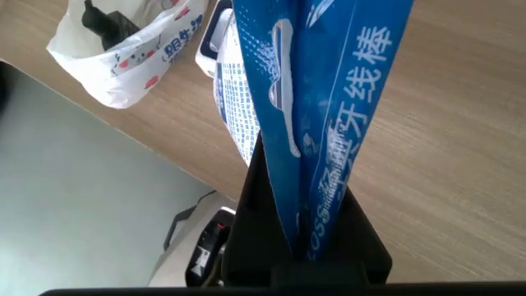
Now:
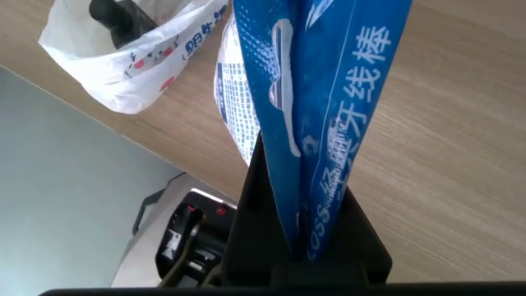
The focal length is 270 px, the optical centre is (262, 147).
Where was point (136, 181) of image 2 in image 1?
[145, 187]
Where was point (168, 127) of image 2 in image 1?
[152, 120]
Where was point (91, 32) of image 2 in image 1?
[91, 40]
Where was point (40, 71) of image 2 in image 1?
[51, 75]
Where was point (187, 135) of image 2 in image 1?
[169, 126]
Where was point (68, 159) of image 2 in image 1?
[85, 166]
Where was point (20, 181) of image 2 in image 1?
[42, 186]
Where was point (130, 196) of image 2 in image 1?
[139, 202]
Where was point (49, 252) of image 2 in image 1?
[63, 253]
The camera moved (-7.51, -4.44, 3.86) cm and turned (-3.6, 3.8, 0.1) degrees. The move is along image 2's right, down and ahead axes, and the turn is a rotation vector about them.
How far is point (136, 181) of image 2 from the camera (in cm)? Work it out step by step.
In image 1: (145, 187)
Lens distortion: small
With the camera's turn undone = (145, 187) rotated by (3.6, -3.8, -0.1) degrees = (124, 171)
Parallax in x = 124 - 136 = -12 px
Pixels from centre = 124 - 262 = -138 px
Depth = (focal length * move right - pixels from centre * move ahead) / parallax = (270 * (-7.51) - (-138) * 3.86) / (-12) = (-2027.7 - (-532.68)) / (-12) = -1495.02 / (-12) = 124.6 cm
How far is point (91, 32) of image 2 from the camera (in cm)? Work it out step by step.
In image 1: (91, 40)
Lens distortion: small
With the camera's turn undone = (91, 40) rotated by (3.6, -3.8, -0.1) degrees = (59, 15)
Parallax in x = 59 - 91 = -32 px
Pixels from centre = 59 - 262 = -203 px
Depth = (focal length * move right - pixels from centre * move ahead) / parallax = (270 * (-7.51) - (-203) * 3.86) / (-32) = (-2027.7 - (-783.58)) / (-32) = -1244.12 / (-32) = 38.9 cm
